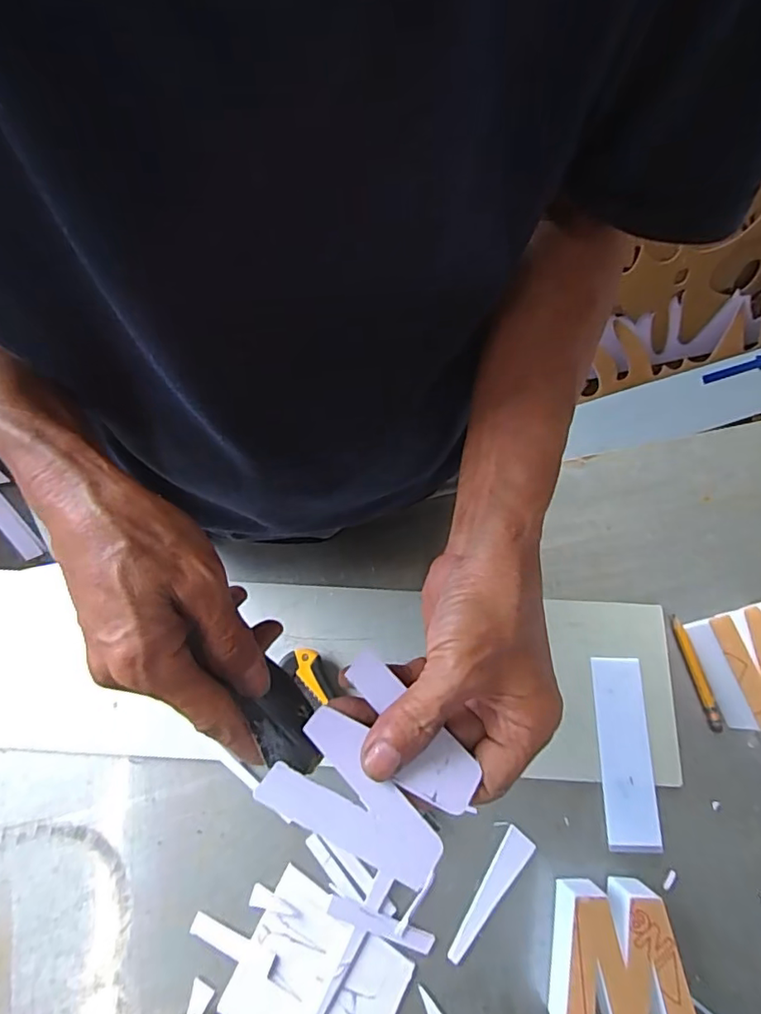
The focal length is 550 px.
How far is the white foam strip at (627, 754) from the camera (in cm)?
42.8
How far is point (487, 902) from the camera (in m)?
0.398
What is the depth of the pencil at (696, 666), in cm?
44.8
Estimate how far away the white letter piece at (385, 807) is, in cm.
25.5
